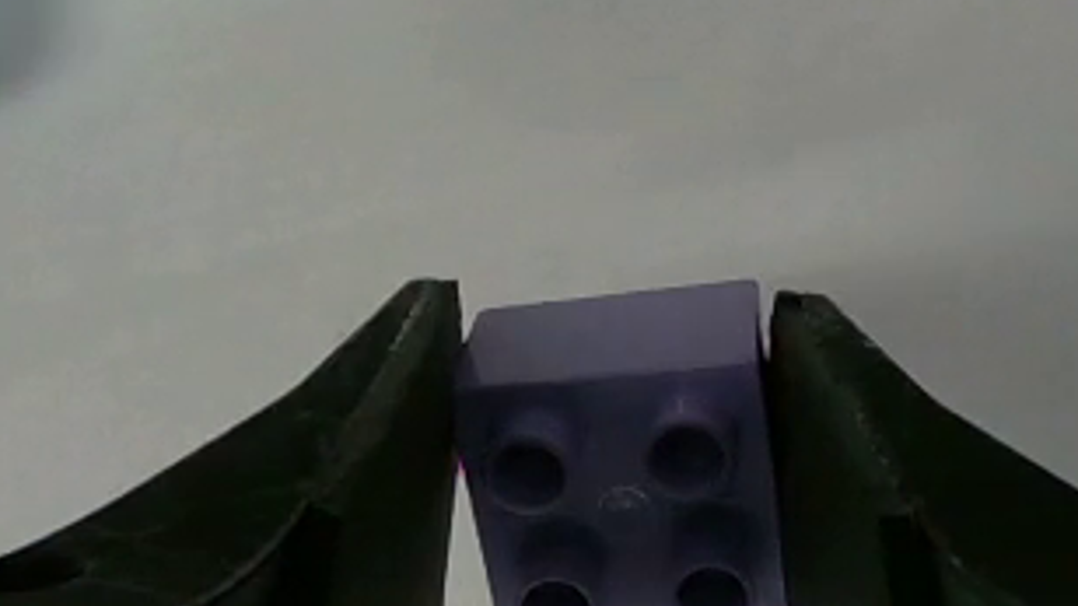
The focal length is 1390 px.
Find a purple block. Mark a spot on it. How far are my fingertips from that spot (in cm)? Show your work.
Where the fingertips would meet: at (614, 321), depth ≈ 14.9 cm
Purple block: at (607, 411), depth ≈ 13.0 cm
Forward = object depth - fingertip depth = 13.0 - 14.9 = -1.9 cm
Right of the fingertips ≈ -0.1 cm
Down from the fingertips ≈ 0.6 cm
Distance = sqrt(forward^2 + right^2 + down^2) = sqrt((-1.9)^2 + (-0.1)^2 + 0.6^2) = 2.0 cm
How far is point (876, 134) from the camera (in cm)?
20.5
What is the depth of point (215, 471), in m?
0.094
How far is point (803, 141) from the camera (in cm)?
20.5
